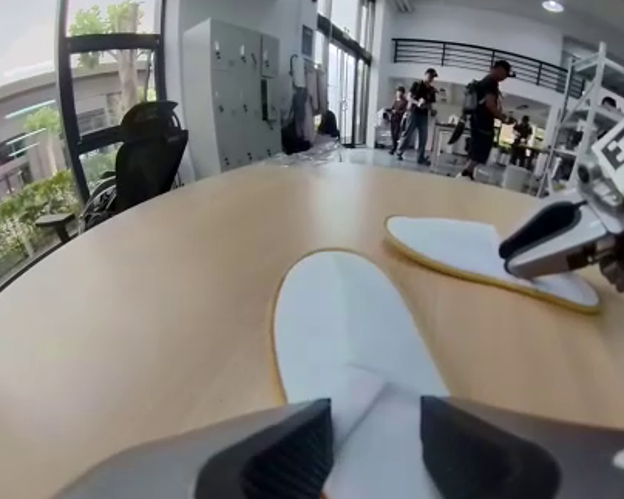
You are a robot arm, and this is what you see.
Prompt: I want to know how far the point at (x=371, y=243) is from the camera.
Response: 0.261 m

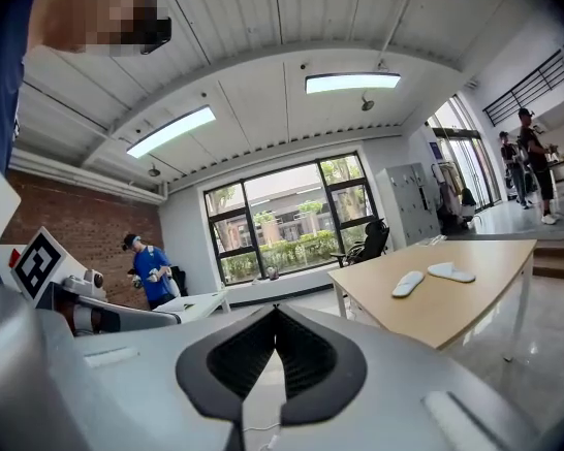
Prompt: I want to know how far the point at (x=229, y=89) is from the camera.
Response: 1.344 m

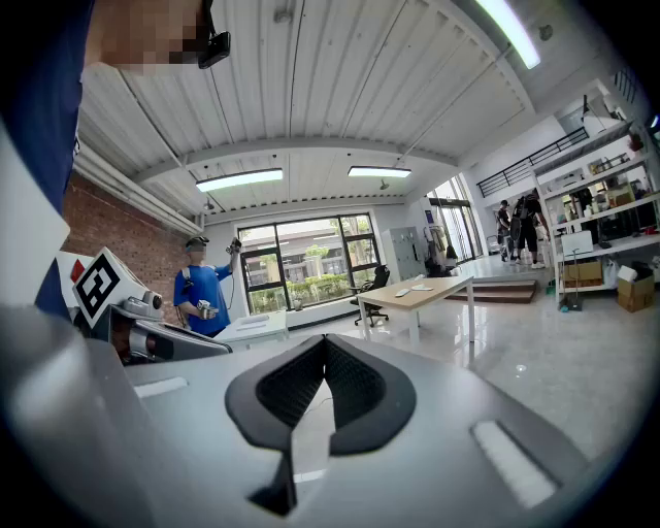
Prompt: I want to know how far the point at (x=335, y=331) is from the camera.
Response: 2.647 m

